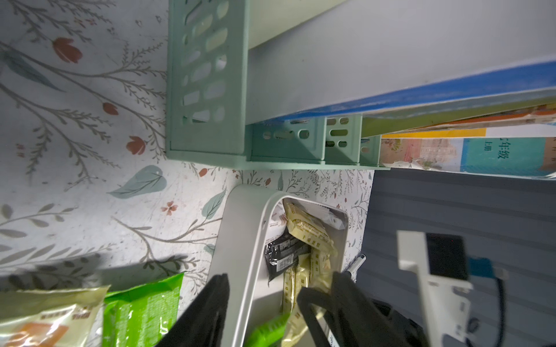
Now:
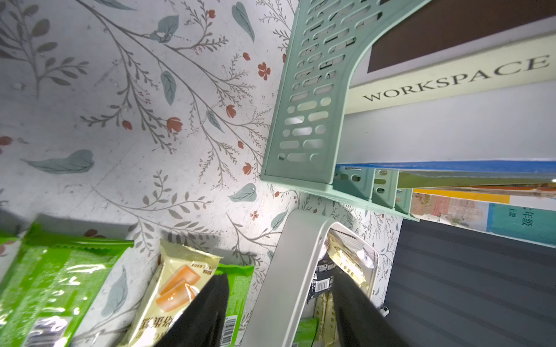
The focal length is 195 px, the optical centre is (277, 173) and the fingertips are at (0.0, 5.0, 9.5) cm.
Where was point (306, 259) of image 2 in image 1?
[249, 250]
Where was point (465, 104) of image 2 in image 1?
out of view
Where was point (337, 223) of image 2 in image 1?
[287, 196]
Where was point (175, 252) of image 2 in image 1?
[2, 309]
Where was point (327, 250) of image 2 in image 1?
[285, 225]
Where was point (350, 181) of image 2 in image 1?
[297, 139]
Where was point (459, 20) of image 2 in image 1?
out of view
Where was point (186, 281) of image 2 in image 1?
[38, 343]
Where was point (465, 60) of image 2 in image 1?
out of view
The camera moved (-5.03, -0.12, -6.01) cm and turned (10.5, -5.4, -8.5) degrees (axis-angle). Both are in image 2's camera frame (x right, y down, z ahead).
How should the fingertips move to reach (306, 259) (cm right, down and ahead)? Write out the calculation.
Same point in image 1: (249, 250)
Lens distortion: small
With the camera's turn undone = (249, 250) rotated by (-10.5, 5.4, 8.5) degrees = (251, 289)
Parallax in x = 251 - 306 = -55 px
Pixels from centre = 251 - 277 = -26 px
Depth = (focal length · move right - pixels from centre · move ahead) / parallax = (195 · (-5.03) - (-26) · (-6.01)) / (-55) = (-980.85 - 156.26) / (-55) = -1137.11 / (-55) = 20.7 cm
Right of the camera ≈ 3.1 cm
Down from the camera ≈ 8.6 cm
From the fingertips = (right, down, depth) - fingertips = (3.1, 8.6, 20.7) - (0.0, 5.0, 9.5) = (3.1, 3.6, 11.2) cm
Between the fingers? no
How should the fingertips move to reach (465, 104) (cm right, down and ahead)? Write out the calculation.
Same point in image 1: out of view, so can't triangulate
Depth by eye ≈ 13.4 cm
Right of the camera ≈ 13.0 cm
Down from the camera ≈ -4.5 cm
From the fingertips = (right, down, depth) - fingertips = (13.0, -4.5, 13.4) - (0.0, 5.0, 9.5) = (13.0, -9.5, 3.9) cm
Between the fingers? no
